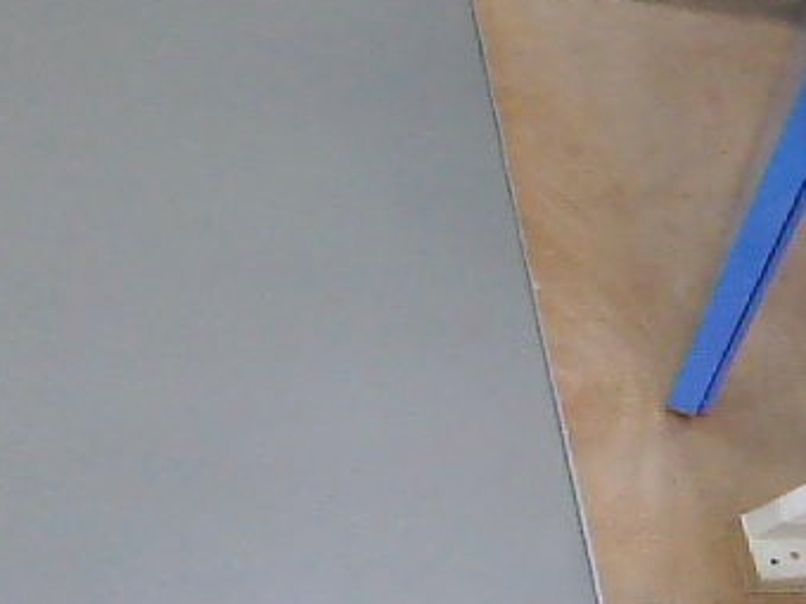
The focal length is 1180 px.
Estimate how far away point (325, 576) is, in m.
1.38
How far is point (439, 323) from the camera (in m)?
1.62
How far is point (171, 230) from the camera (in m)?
1.74
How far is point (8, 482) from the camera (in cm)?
147.2
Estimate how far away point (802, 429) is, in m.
1.50
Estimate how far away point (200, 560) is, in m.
1.40
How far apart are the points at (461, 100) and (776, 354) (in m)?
0.65
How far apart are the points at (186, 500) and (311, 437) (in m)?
0.18
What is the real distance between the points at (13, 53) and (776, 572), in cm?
144.8
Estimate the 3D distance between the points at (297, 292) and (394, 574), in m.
0.45
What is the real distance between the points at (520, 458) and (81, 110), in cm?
92.3
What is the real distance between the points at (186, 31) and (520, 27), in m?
0.57
